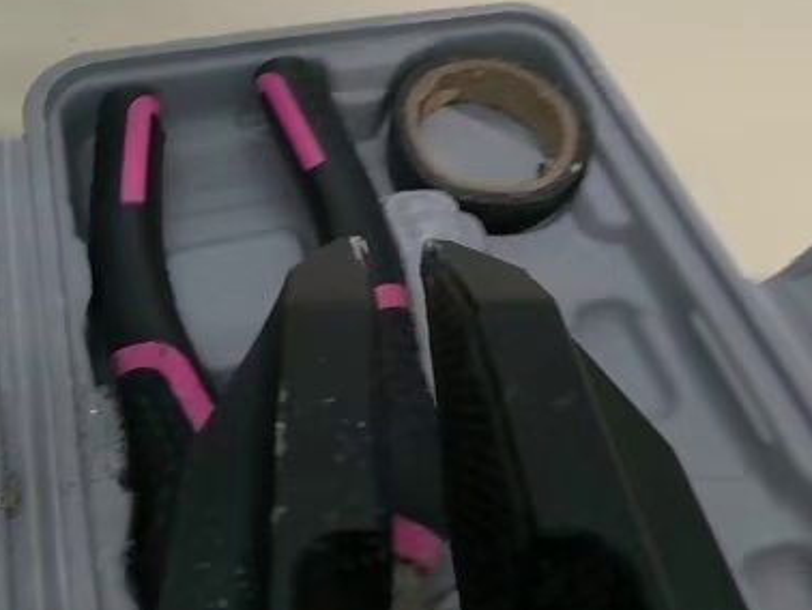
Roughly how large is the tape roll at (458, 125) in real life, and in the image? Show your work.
True size: about 4.2 cm
Endpoints: (393, 94), (578, 182)
Size in the image = sqrt((578 - 393)^2 + (182 - 94)^2) = 205 px
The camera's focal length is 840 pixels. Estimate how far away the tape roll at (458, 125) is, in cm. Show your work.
Distance = focal length * true size / size in the image = 840 * 4.2 / 205 = 17.2 cm
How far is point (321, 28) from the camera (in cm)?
17.8
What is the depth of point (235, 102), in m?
0.177
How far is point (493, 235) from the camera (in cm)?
16.6
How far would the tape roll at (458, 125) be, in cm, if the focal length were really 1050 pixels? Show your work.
Distance = focal length * true size / size in the image = 1050 * 4.2 / 205 = 21.5 cm
